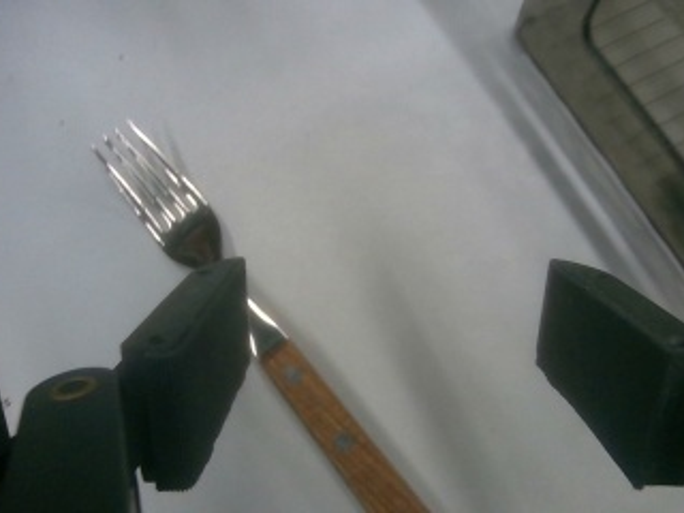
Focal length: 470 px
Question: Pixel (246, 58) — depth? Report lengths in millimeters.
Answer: Roughly 203 mm.

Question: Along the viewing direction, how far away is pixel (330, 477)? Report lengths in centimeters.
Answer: I'd estimate 15.7 cm.

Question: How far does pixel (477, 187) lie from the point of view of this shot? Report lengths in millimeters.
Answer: Roughly 181 mm from the viewpoint.

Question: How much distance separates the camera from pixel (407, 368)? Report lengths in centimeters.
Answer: That's 16.5 cm.

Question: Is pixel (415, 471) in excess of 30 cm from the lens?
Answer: no

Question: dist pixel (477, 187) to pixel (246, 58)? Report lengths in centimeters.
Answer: Roughly 11.4 cm in a straight line.

